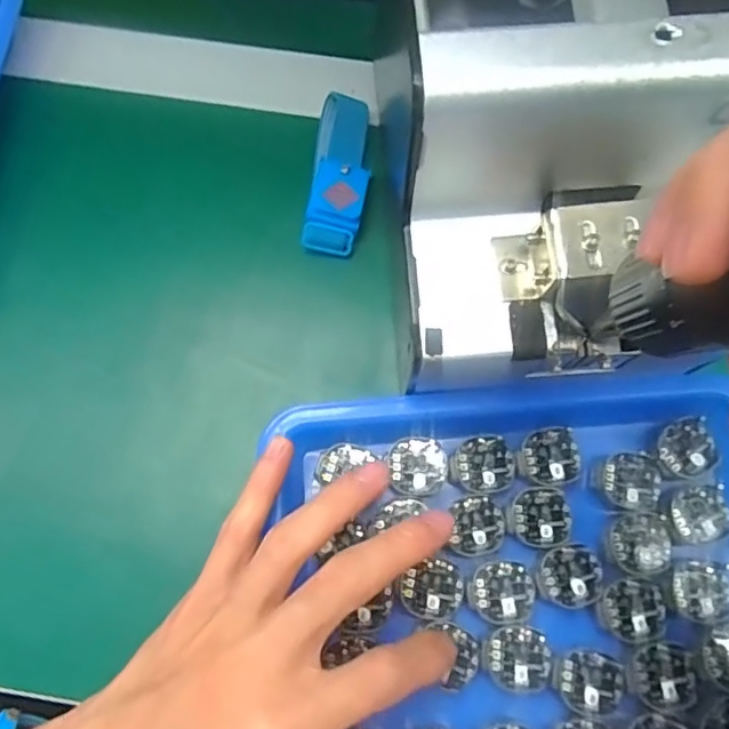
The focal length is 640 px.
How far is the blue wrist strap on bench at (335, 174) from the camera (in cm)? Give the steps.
Endpoints: (354, 98), (329, 255)
Real size ≈ 7.9 cm
Size in the image = sqrt((354 - 329)^2 + (255 - 98)^2) = 159 px
Depth = focal length * real size / size in the image = 640 * 7.9 / 159 = 31.8 cm
